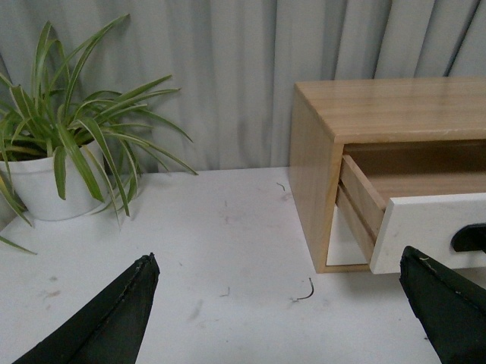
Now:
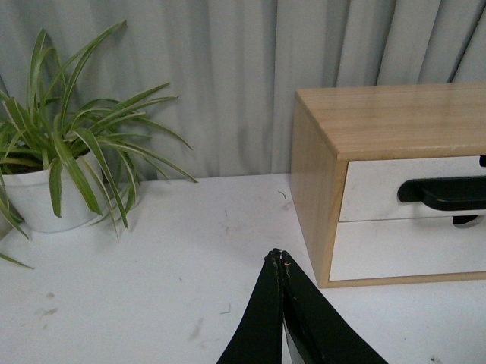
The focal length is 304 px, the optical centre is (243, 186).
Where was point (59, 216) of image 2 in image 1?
[64, 199]
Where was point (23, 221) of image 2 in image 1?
[26, 210]
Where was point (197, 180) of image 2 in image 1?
[197, 173]
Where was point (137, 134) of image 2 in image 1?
[139, 125]
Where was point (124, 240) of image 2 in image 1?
[125, 228]
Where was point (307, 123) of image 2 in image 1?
[306, 112]
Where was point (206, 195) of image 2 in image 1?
[207, 186]
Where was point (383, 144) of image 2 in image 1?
[378, 128]
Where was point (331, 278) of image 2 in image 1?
[328, 263]
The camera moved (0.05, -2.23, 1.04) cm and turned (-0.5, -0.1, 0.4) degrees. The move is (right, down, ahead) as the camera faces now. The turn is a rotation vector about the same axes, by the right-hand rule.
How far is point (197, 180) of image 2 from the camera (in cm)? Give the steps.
Match in image 1: (197, 173)
Lens distortion: small
Without the rotation = (197, 173) rotated by (0.5, 0.1, -0.4) degrees = (197, 171)
Shift in y = 171 - 180 = -9 px, too small to triangulate
Estimated depth ~ 66.1 cm
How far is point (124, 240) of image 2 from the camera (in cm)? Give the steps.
Match in image 1: (125, 228)
Lens distortion: small
Without the rotation = (125, 228) rotated by (0.5, 0.1, -0.4) degrees = (126, 226)
Shift in y = 226 - 240 = -14 px
Pixels from centre = 226 - 186 = 40 px
Depth = (focal length * move down - pixels from centre * move ahead) / shift = (304 * (-2.23) - 40 * 1.04) / (-14) = (-677.92 - 41.6) / (-14) = -719.52 / (-14) = 51.4 cm
